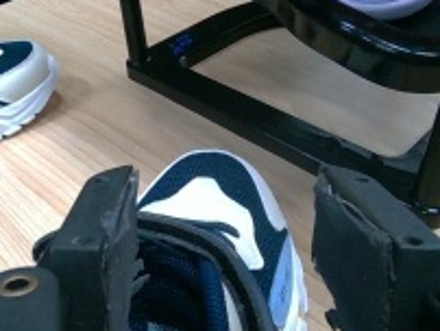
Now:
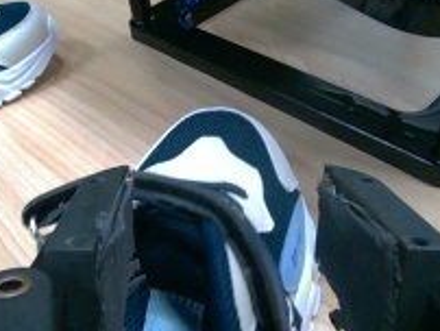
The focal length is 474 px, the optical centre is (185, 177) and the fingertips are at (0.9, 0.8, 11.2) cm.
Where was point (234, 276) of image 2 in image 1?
[229, 311]
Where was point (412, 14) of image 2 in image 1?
[390, 70]
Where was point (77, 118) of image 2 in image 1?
[74, 154]
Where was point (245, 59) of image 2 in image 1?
[236, 101]
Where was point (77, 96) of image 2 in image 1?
[74, 132]
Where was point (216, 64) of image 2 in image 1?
[209, 105]
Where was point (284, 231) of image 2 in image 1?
[273, 269]
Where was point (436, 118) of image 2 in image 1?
[415, 162]
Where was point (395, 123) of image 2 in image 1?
[377, 165]
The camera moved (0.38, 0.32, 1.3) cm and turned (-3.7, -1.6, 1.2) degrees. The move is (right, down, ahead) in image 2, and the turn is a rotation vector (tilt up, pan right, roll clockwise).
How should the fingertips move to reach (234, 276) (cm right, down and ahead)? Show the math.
Match in image 1: (229, 311)
Lens distortion: small
Without the rotation = (229, 311) rotated by (3.7, 1.6, -1.2) degrees = (244, 278)
Shift in x = 244 − 234 = 10 px
Pixels from centre = 244 − 185 = 59 px
Depth = (focal length × move right − pixels from centre × move ahead) ÷ shift = (474 × 0.38 − 59 × 1.3) ÷ 10 = (180.12 − 76.7) ÷ 10 = 103.42 ÷ 10 = 10.3 cm
Right of the camera = (x − centre x) × depth ÷ focal length = (234 − 185) × 10.3 ÷ 474 = 1.1 cm
Down from the camera = (y − centre y) × depth ÷ focal length = (276 − 177) × 10.3 ÷ 474 = 2.2 cm
From the fingertips = (right, down, depth) − fingertips = (1.1, 2.2, 10.3) − (0.9, 0.8, 11.2) = (0.2, 1.4, -0.9) cm
Between the fingers? yes
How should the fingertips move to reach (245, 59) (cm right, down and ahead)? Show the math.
Match in image 1: (236, 101)
Lens distortion: small, but there's too little parallax to triangulate reliably
Depth by eye ≈ 32.1 cm
Right of the camera = (x − centre x) × depth ÷ focal length = (245 − 185) × 32.1 ÷ 474 = 4.1 cm
Down from the camera = (y − centre y) × depth ÷ focal length = (59 − 177) × 32.1 ÷ 474 = -8.0 cm
From the fingertips = (right, down, depth) − fingertips = (4.1, -8.0, 32.1) − (0.9, 0.8, 11.2) = (3.2, -8.8, 20.9) cm
Between the fingers? no
